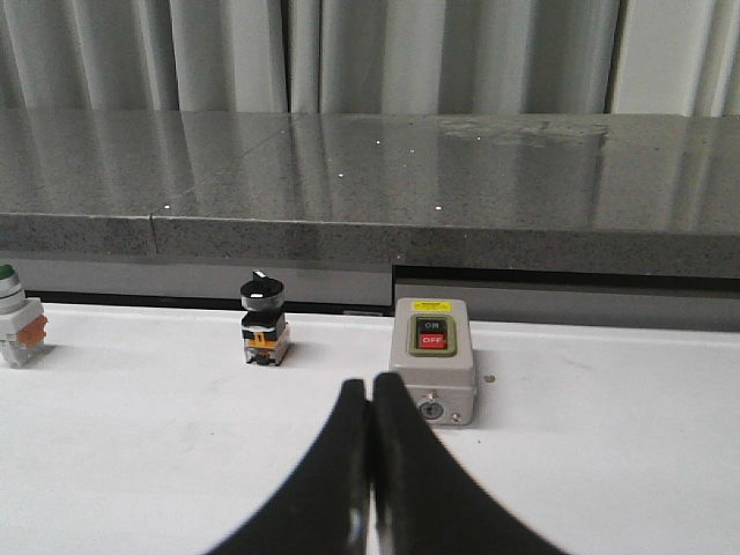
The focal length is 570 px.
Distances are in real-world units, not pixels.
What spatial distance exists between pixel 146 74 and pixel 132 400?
0.867 m

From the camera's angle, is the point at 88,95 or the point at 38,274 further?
the point at 88,95

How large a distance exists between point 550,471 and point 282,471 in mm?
170

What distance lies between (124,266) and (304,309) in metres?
0.181

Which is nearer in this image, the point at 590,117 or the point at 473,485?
the point at 473,485

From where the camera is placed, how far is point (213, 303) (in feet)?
1.858

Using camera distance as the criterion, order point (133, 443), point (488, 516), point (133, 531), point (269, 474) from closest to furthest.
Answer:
1. point (488, 516)
2. point (133, 531)
3. point (269, 474)
4. point (133, 443)

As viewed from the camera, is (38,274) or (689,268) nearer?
(689,268)

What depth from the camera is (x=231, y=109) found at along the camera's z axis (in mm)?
1128

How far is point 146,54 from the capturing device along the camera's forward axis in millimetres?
1095

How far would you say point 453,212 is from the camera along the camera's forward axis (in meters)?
0.534

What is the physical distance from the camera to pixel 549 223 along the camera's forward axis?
1.637 ft

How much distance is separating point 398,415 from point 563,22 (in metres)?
1.074

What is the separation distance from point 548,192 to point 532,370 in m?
0.213

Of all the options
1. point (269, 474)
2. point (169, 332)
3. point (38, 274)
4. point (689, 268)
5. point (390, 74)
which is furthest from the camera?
point (390, 74)

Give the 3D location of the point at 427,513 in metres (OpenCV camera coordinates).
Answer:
(0.007, 0.030, 0.068)

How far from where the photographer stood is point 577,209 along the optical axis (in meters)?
0.532

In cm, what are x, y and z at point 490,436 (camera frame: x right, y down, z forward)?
(8.5, 11.8, 39.1)

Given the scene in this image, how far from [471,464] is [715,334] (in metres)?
0.290

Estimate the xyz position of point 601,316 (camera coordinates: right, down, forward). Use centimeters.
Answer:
(21.6, 4.8, 52.5)

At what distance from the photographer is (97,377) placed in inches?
18.05

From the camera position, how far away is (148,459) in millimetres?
374

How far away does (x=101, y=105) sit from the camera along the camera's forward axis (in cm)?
114.4
